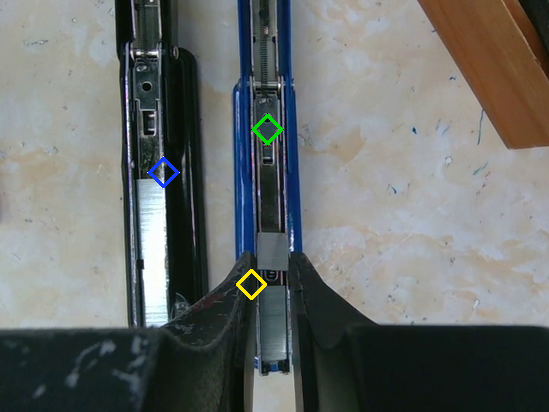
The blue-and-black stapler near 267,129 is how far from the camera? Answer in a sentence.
The distance between the lens and the blue-and-black stapler near 267,129 is 168 mm.

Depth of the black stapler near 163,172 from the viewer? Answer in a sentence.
From the viewpoint of this photo, the black stapler near 163,172 is 165 mm away.

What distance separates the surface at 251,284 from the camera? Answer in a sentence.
The photo places the surface at 251,284 at a depth of 108 mm.

